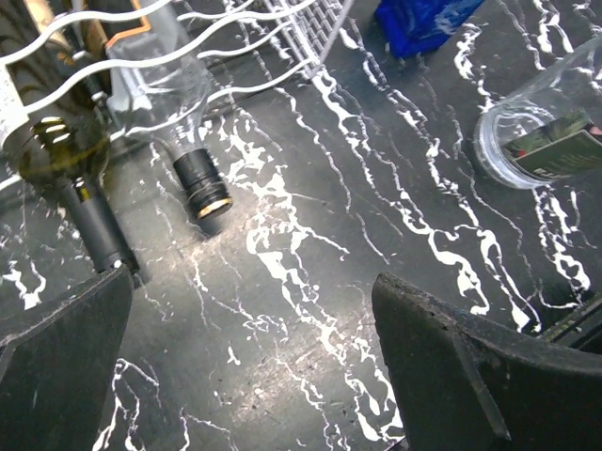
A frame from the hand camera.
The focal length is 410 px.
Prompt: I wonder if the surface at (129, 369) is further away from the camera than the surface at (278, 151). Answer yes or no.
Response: No.

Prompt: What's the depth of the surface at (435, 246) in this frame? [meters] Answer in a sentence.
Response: The range from the camera to the surface at (435, 246) is 0.393 metres.

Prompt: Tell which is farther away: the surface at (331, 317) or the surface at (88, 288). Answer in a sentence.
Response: In terms of distance to the camera, between the surface at (331, 317) and the surface at (88, 288) the larger belongs to the surface at (331, 317).

